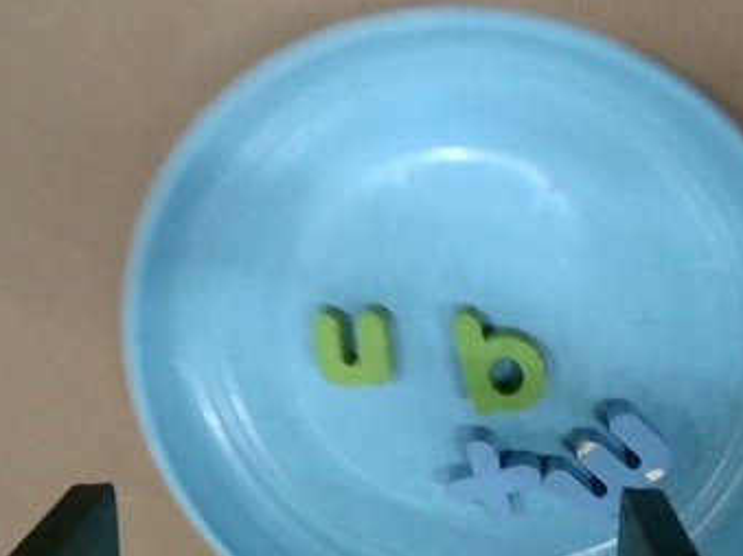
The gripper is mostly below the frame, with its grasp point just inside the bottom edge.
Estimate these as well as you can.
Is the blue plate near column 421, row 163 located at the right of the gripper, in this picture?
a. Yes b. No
a
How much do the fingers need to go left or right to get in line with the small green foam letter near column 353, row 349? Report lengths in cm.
Left 1.0 cm
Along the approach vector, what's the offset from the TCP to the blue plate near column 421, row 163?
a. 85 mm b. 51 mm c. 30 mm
a
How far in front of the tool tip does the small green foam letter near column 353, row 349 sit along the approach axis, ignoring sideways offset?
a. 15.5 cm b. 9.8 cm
b
